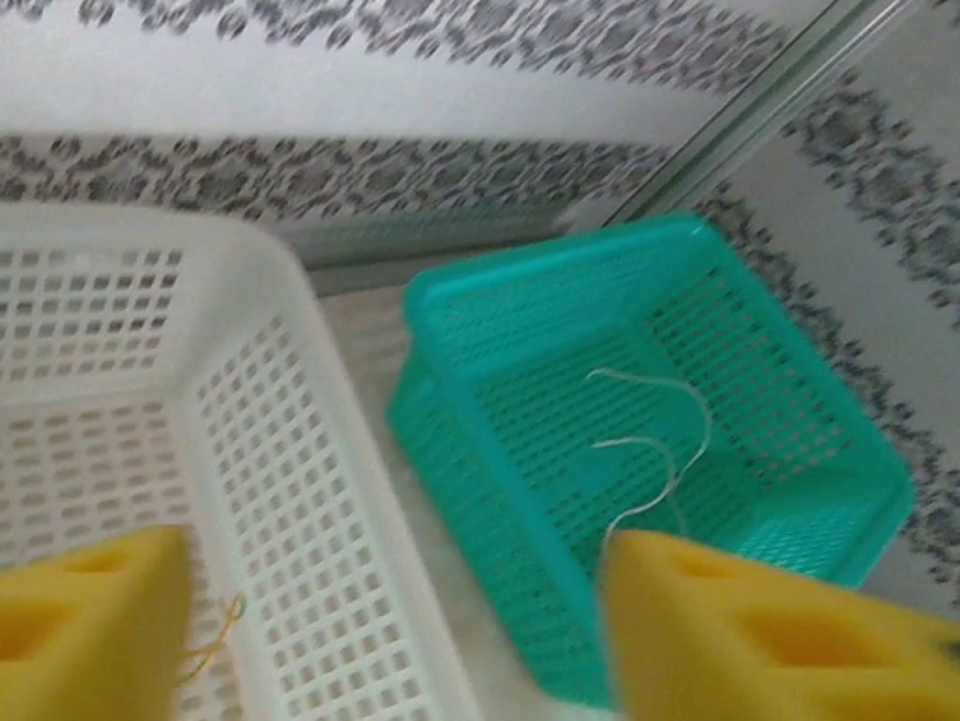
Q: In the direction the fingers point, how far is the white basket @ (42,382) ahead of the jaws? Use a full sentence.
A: To be level with the white basket @ (42,382), the gripper must still advance 9.1 inches.
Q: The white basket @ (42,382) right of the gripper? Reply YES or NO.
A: NO
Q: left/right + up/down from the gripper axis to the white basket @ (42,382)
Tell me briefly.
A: It's 6.8 inches to the left and 4.8 inches down.
